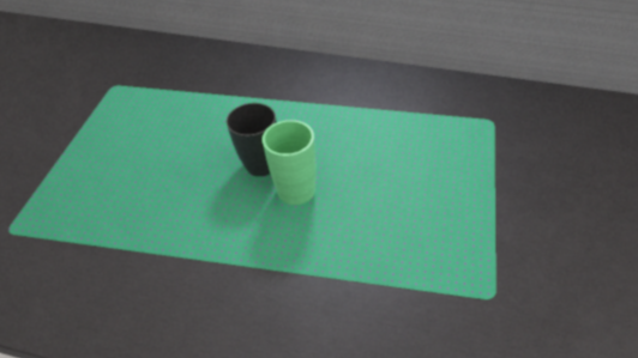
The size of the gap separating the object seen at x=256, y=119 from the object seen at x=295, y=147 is 0.009 m.
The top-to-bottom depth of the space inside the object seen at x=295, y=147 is 0.095 m.
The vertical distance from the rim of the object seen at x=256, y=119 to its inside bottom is 0.084 m.
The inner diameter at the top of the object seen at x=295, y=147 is 0.057 m.
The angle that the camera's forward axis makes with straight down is 42°.
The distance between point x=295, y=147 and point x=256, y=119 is 0.076 m.
